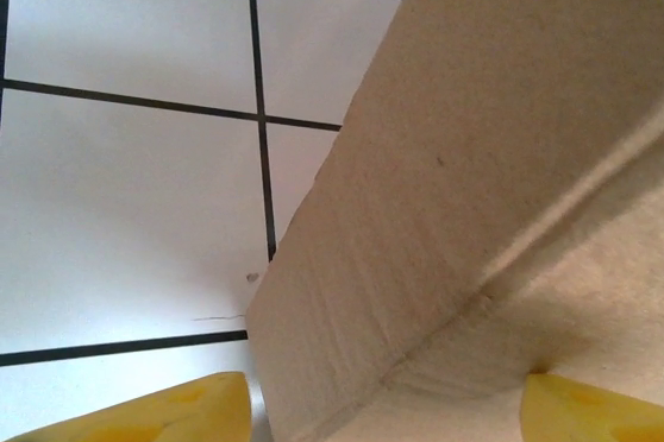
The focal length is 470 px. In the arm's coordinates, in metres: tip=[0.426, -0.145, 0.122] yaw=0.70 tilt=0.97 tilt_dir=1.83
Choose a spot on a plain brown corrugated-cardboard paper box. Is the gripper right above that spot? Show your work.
Plain brown corrugated-cardboard paper box: at (536, 197)
Going straight down, the gripper lands at: (385, 396)
Error right in the picture ≈ -0.003 m
Error up in the picture ≈ 0.025 m
Picture right, in the arm's axes = (cos(yaw), sin(yaw)) = (cos(0.70), sin(0.70)) = (0.765, 0.644)
Picture up, in the arm's axes = (-sin(yaw), cos(yaw)) = (-0.644, 0.765)
Move = error right * picture right + error up * picture up = -0.003 * (0.765, 0.644) + 0.025 * (-0.644, 0.765) = (-0.018, 0.017) m
New position = tip + move = (0.426, -0.145) + (-0.018, 0.017) = (0.408, -0.128) m
Length of the move = sqrt((-0.018)^2 + 0.017^2) = 0.025 m
Lined up (within 0.02 m)? 0.025 >= 0.02, so no
